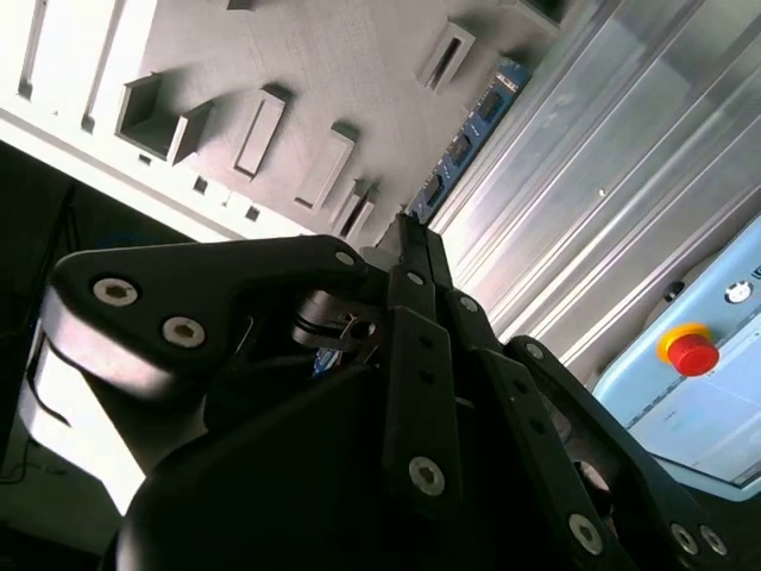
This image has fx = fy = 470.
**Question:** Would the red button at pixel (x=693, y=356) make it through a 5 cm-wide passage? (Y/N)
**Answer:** Y.

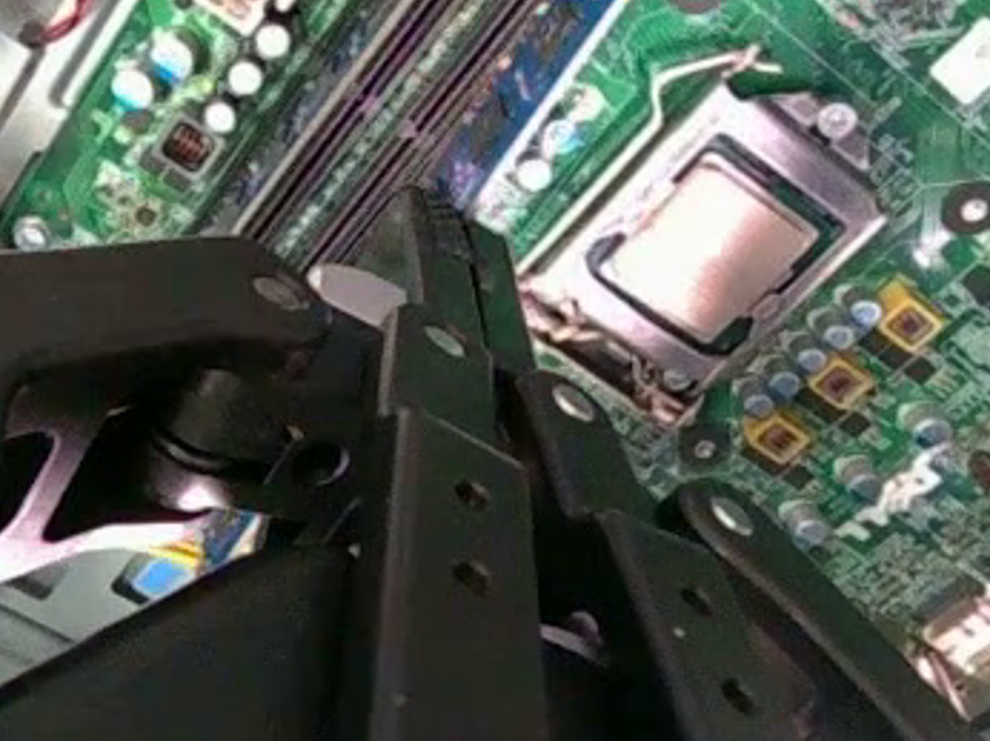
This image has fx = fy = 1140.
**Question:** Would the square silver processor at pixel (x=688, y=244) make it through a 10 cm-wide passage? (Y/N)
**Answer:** Y.

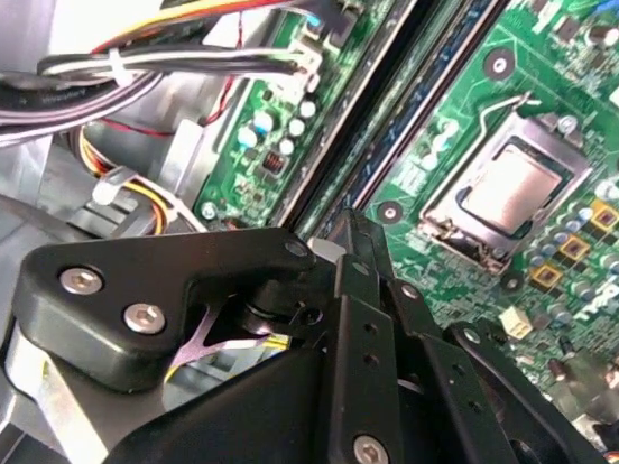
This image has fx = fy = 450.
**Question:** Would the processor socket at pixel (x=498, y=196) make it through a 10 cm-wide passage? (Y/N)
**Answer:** Y.

